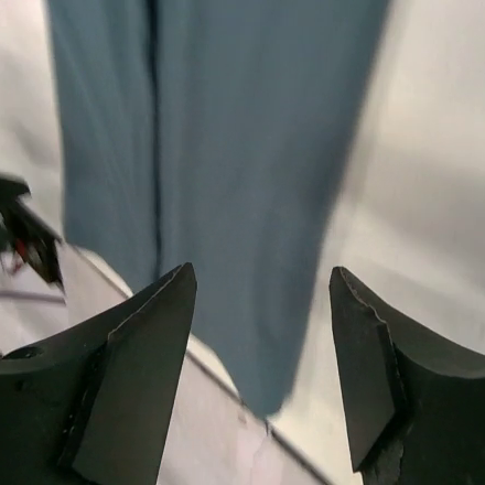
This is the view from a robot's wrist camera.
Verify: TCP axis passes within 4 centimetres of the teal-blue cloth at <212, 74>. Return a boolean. true
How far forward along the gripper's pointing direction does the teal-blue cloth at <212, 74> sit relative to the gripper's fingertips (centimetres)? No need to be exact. 11 centimetres from the fingertips.
